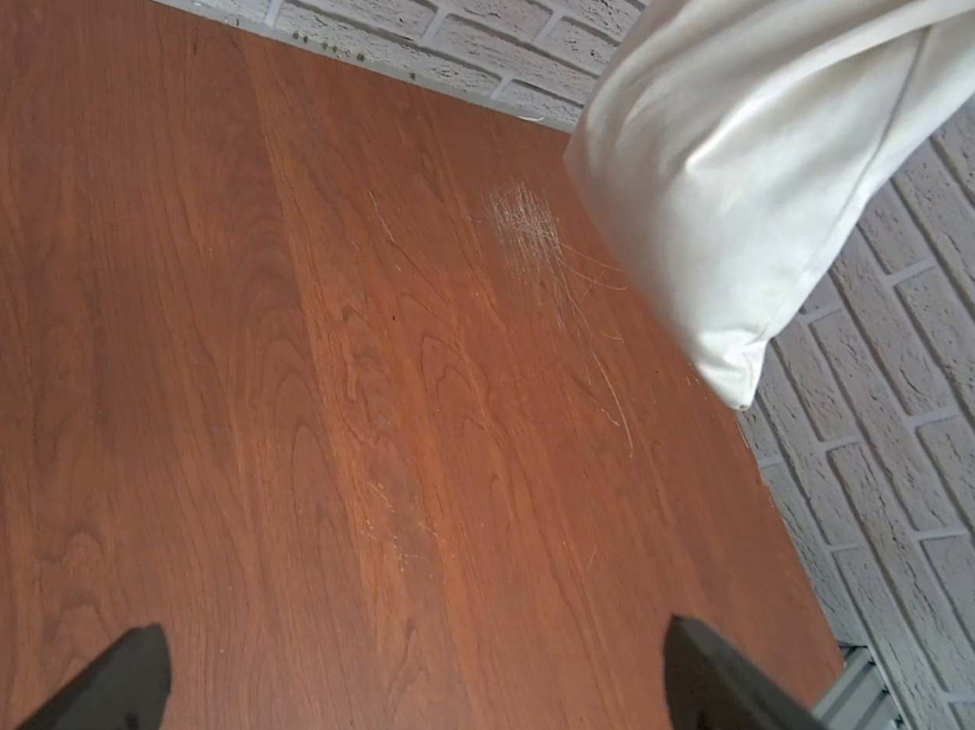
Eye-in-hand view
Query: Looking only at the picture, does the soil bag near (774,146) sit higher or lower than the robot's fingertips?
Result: In the picture, the soil bag near (774,146) appears higher than the robot's fingertips.
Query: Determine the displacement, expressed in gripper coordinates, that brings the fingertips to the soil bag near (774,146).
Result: You'd move 12.9 centimetres to the right, 6.3 centimetres up and 13.7 centimetres forward.
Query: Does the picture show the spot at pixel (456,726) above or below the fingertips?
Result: The spot at pixel (456,726) appears below the fingertips in the picture.
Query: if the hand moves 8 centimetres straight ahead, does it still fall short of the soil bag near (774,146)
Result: Yes
